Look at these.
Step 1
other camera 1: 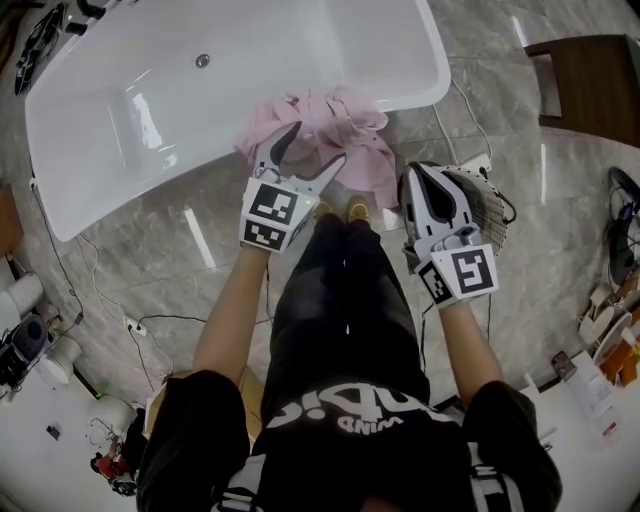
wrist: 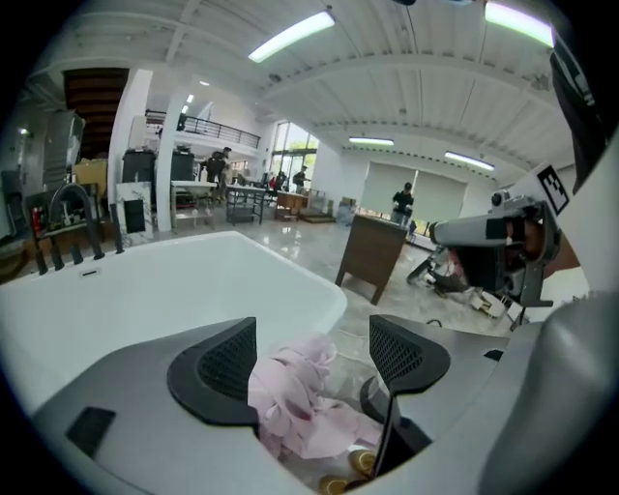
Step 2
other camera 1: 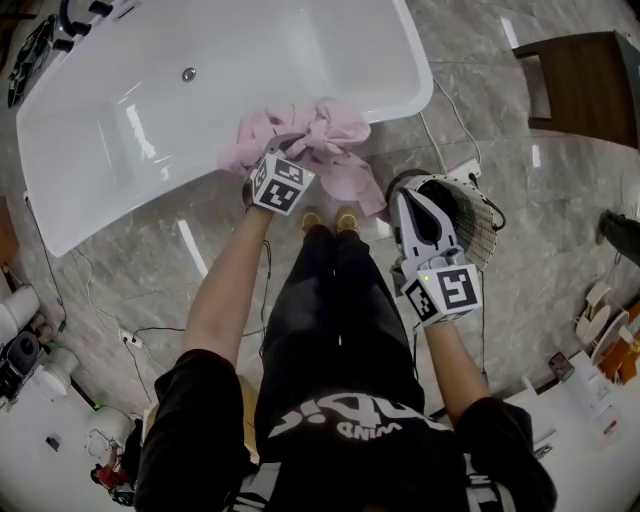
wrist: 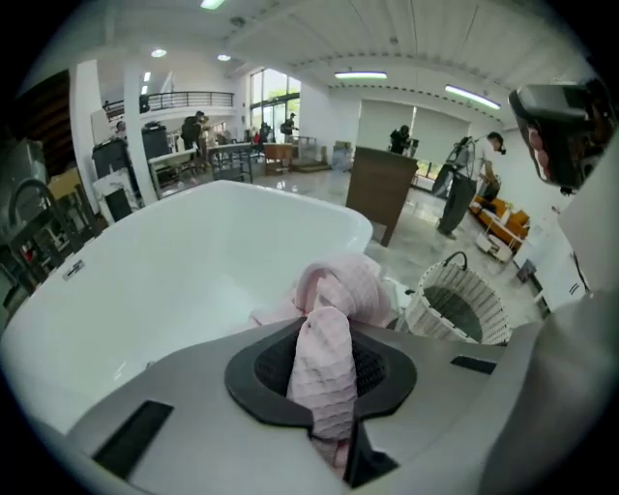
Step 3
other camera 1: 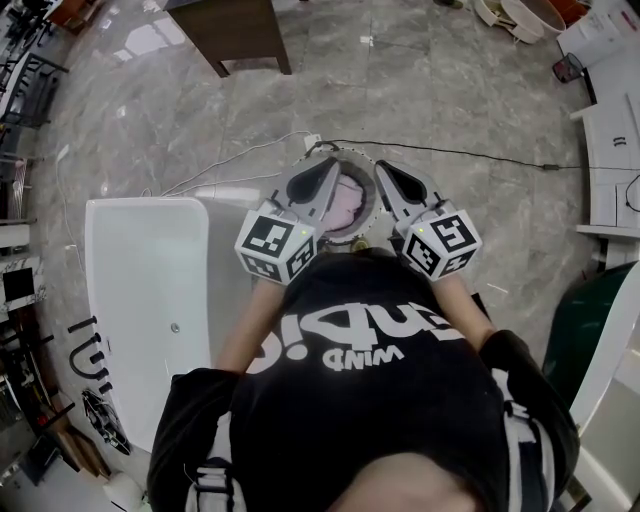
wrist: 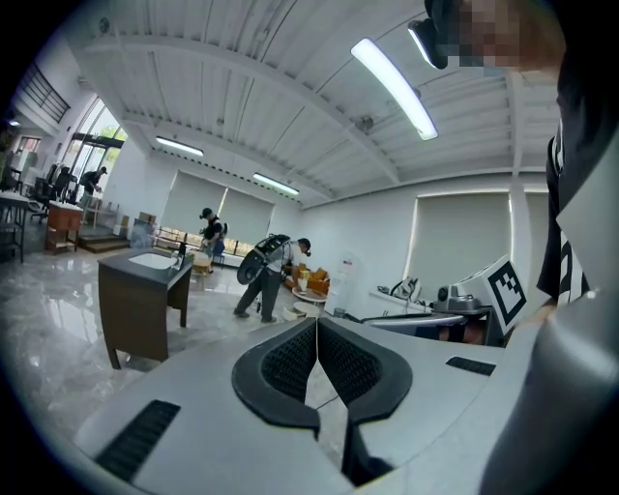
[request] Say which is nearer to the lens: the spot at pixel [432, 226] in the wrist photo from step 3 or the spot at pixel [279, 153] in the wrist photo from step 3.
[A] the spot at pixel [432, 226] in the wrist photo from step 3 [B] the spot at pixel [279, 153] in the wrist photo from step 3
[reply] A
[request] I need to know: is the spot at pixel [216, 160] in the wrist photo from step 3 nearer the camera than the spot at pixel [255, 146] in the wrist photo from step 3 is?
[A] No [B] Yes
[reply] A
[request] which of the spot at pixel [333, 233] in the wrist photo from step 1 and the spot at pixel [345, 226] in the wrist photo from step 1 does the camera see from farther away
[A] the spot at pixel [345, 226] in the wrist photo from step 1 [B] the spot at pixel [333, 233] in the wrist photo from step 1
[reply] A
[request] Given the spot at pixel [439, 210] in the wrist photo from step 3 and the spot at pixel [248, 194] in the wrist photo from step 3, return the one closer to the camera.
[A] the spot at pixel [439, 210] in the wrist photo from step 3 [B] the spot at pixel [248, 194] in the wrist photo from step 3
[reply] A
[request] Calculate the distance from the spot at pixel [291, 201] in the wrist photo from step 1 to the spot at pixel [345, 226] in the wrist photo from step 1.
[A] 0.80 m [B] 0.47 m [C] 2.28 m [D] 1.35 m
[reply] C
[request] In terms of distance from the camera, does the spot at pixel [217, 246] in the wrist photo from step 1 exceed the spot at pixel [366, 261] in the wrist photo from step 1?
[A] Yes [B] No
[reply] B
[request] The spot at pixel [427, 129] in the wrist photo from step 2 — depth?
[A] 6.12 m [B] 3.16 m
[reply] B
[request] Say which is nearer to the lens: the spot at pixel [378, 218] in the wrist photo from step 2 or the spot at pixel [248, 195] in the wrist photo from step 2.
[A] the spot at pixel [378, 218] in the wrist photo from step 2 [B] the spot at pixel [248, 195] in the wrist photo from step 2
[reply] B
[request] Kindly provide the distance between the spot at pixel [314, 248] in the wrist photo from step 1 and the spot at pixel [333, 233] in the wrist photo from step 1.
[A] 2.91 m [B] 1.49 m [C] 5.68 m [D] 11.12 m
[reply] B
